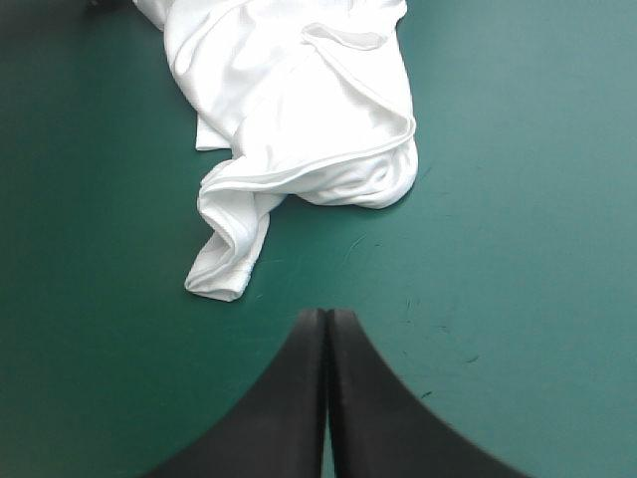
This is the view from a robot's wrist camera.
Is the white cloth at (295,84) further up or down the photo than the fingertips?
up
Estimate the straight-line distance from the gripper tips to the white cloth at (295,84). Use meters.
0.36 m
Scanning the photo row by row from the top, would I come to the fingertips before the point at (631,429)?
yes
